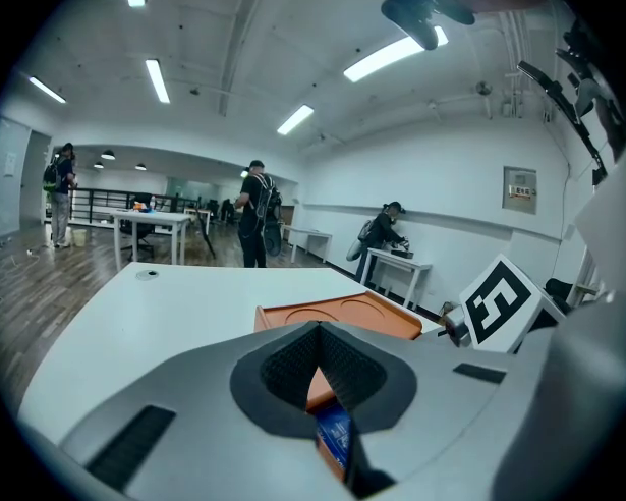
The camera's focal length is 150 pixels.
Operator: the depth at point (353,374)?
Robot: 6.7 cm
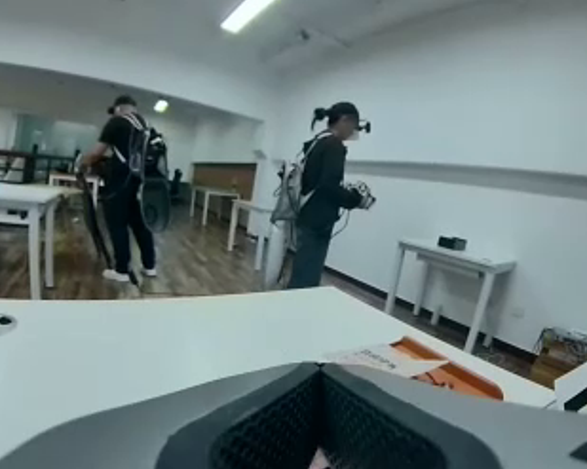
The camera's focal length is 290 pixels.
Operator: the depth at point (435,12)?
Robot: 220.6 cm
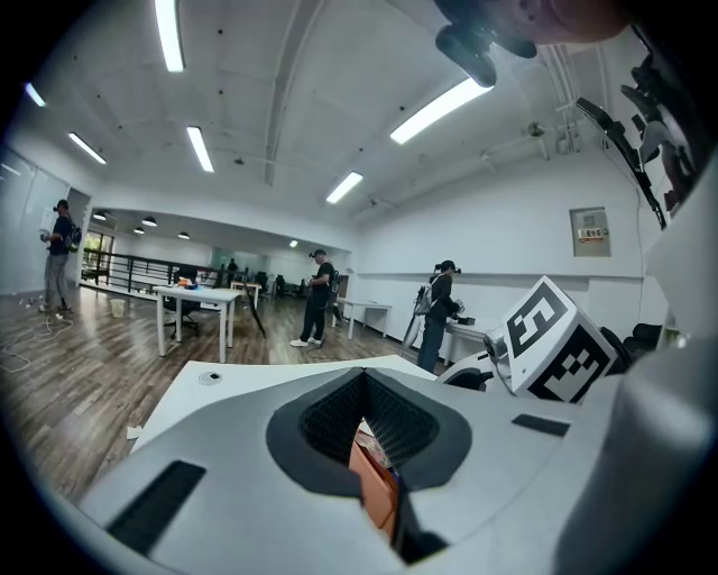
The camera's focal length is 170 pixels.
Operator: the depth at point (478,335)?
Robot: 160.9 cm
